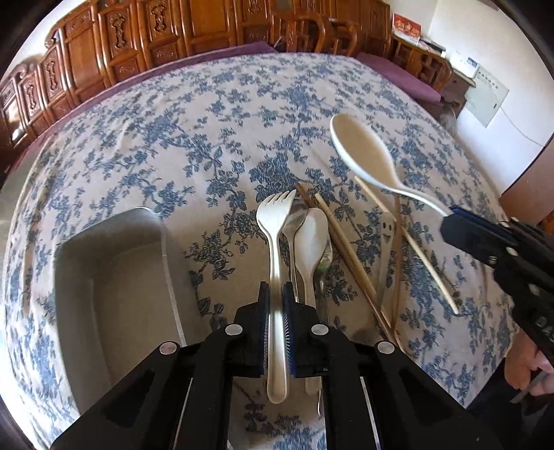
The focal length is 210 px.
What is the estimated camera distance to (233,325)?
3.21 inches

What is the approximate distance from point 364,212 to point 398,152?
139mm

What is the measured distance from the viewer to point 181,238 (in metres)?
0.184

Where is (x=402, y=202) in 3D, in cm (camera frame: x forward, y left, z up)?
(21.6, -14.8, 3.9)

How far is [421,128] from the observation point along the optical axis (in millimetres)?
304

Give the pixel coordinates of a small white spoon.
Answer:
(312, 239)

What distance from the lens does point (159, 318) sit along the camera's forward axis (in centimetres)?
14.8

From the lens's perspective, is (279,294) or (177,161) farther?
(177,161)

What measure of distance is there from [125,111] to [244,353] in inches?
18.47

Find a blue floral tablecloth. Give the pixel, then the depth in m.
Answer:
(173,138), 0.243 m

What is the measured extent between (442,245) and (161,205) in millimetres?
317

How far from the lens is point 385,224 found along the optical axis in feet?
0.656

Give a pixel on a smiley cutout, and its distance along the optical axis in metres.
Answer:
(387, 230), 0.197 metres

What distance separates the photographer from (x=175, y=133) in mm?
250

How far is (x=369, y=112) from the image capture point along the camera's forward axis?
301 millimetres

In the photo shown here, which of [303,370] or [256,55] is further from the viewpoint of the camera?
[256,55]

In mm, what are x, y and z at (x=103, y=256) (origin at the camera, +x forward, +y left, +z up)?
(149, 161, -19)

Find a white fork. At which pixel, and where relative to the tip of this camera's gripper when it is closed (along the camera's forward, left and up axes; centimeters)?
[275, 214], offset (2.1, 0.1, 5.0)

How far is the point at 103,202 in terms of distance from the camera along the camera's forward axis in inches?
7.79

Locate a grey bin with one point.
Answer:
[75, 277]

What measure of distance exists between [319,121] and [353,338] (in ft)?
0.902

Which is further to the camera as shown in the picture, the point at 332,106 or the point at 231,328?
the point at 332,106
